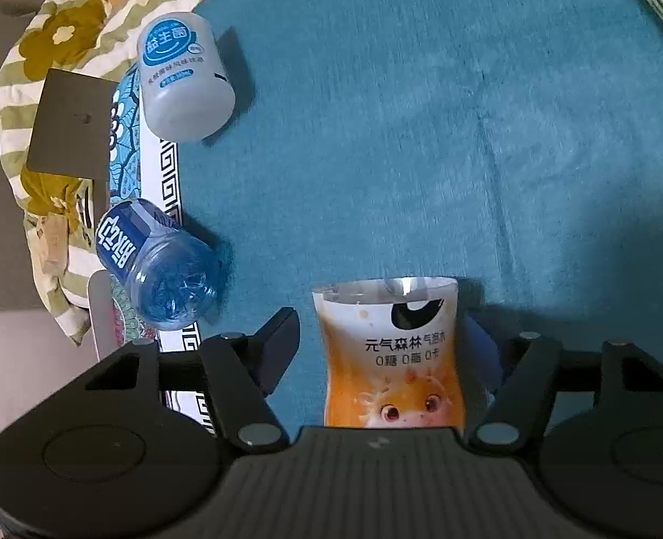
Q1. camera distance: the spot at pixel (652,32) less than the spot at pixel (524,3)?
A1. yes

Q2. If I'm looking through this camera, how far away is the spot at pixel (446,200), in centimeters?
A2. approximately 17.6 cm

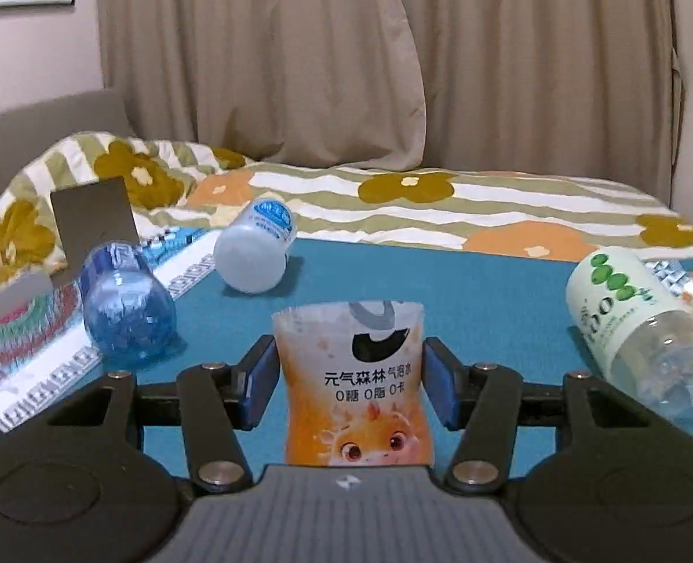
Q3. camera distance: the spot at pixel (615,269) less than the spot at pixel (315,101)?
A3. yes

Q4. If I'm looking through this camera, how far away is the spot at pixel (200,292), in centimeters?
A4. approximately 36.2 cm

